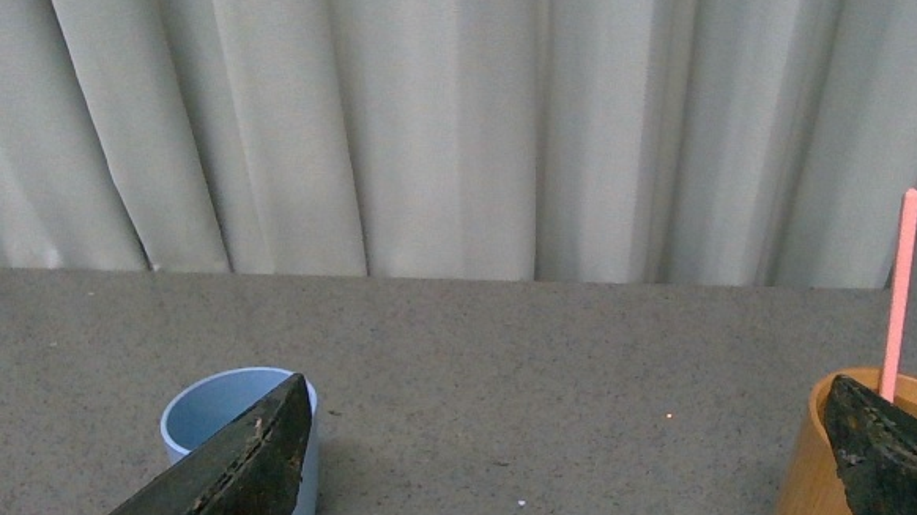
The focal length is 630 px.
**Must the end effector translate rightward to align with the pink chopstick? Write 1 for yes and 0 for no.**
1

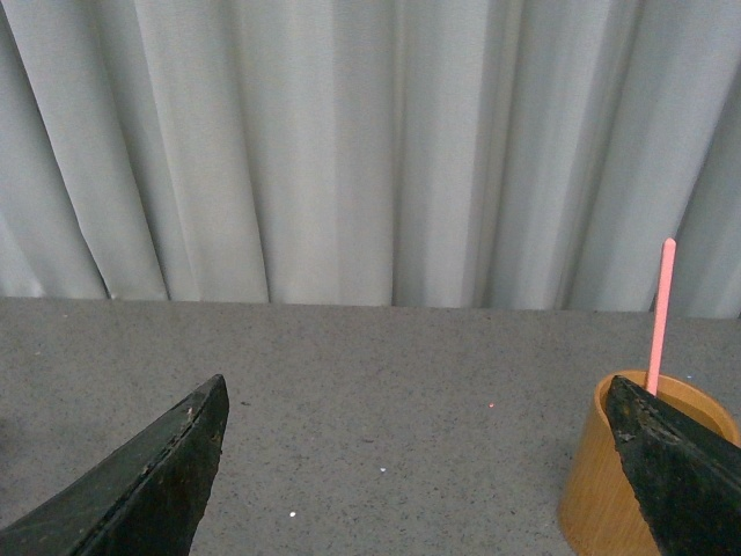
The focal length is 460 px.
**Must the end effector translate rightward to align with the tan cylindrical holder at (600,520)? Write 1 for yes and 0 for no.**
1

